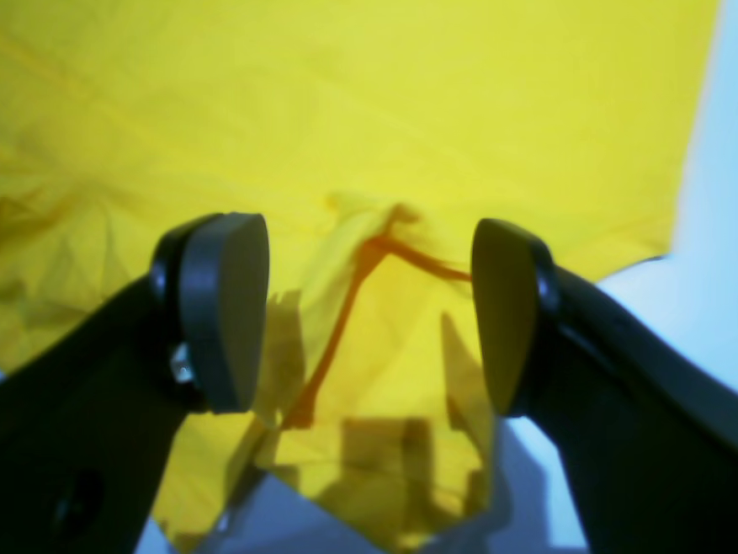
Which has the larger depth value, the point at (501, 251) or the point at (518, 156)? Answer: The point at (518, 156) is farther.
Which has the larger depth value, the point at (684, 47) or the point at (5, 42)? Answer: The point at (5, 42) is farther.
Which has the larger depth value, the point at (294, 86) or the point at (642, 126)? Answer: The point at (294, 86) is farther.
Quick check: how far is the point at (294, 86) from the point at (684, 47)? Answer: Estimated: 18.4 cm.
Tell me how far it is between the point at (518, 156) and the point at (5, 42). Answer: About 32.3 cm.
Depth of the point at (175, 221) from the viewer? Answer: About 22.4 cm.
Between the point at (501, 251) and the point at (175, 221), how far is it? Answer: roughly 17.7 cm
